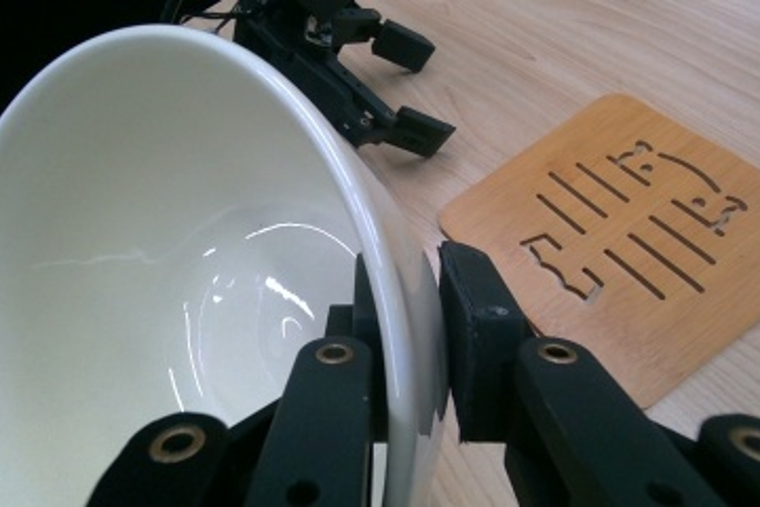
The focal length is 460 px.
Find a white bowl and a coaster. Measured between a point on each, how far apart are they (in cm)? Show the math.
White bowl: at (125, 320), depth ~ 18.0 cm
Coaster: at (651, 243), depth ~ 22.3 cm
Gap across the image ~ 23.5 cm
Depth gap = 22.3 - 18.0 = 4.3 cm
Straight-line distance = sqrt(gap across the image**2 + depth gap**2) = sqrt(23.5**2 + 4.3**2) = 23.9 cm
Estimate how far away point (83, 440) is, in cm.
16.8
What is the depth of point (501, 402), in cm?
7.7
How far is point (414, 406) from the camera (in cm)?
7.1
